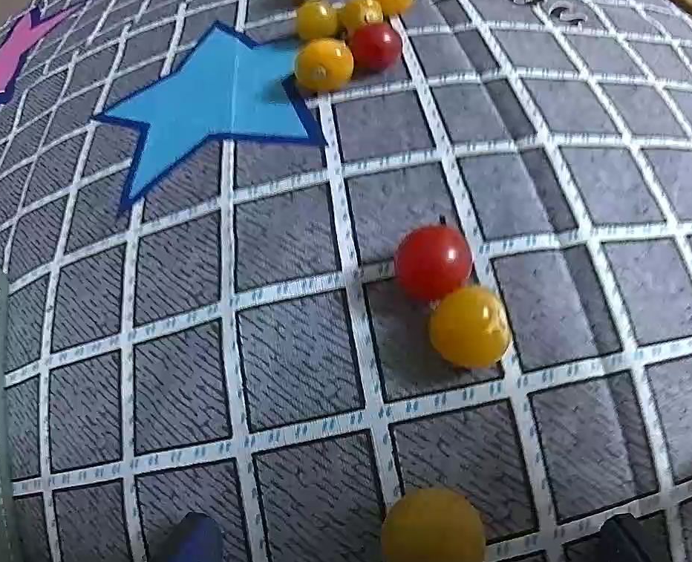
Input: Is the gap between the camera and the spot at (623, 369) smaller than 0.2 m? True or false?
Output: true
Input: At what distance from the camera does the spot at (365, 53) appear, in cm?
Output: Roughly 17.6 cm.
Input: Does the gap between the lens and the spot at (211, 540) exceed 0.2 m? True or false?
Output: false
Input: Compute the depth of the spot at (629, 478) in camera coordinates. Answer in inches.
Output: 4.0 in or so.
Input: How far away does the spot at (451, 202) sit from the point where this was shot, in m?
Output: I'd estimate 0.149 m.
